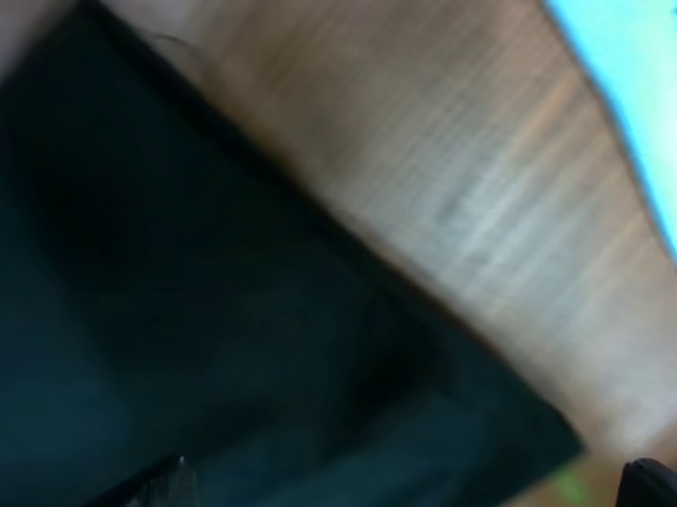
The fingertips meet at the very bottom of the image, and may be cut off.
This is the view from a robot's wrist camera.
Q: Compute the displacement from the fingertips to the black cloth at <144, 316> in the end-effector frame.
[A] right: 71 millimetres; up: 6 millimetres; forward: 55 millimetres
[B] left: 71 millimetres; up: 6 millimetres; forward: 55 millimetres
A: [B] left: 71 millimetres; up: 6 millimetres; forward: 55 millimetres
